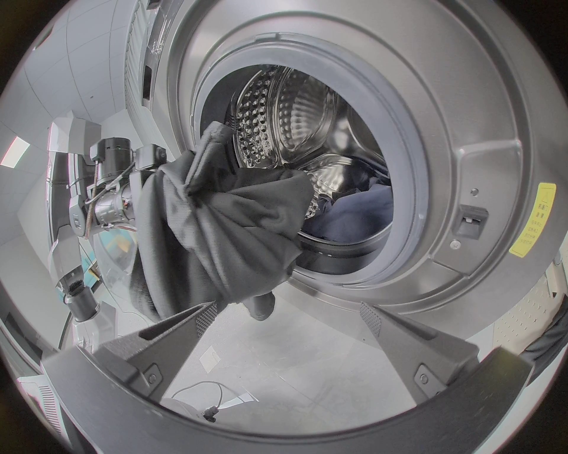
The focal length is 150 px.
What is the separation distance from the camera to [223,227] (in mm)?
110

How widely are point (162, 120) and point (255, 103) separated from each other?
251 millimetres

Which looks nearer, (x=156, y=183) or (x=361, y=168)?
(x=156, y=183)

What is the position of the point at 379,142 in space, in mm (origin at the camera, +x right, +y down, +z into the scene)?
(54, -48, 71)

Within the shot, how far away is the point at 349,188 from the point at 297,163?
0.19 metres

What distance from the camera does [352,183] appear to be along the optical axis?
0.43m

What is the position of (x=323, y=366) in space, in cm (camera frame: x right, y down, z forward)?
(11.3, 40.9, 34.4)

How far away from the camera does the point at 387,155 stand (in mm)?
74

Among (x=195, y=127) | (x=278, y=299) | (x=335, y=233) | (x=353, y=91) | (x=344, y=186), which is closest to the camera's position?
(x=353, y=91)

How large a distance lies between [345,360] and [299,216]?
0.46m

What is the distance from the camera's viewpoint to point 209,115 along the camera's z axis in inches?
6.39

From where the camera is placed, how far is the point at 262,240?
0.14 m

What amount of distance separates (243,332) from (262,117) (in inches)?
29.81

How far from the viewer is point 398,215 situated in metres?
0.09

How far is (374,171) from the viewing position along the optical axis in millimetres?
351

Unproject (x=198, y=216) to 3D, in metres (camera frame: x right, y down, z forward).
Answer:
(-0.061, -0.007, 0.100)

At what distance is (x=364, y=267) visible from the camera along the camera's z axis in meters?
0.16

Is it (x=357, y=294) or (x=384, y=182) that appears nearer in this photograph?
(x=357, y=294)

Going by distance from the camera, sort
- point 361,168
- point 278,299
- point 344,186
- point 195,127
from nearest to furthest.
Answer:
1. point 195,127
2. point 361,168
3. point 344,186
4. point 278,299

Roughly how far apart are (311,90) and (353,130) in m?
0.15

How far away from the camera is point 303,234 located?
33.0cm

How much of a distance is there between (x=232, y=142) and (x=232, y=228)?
0.23 meters
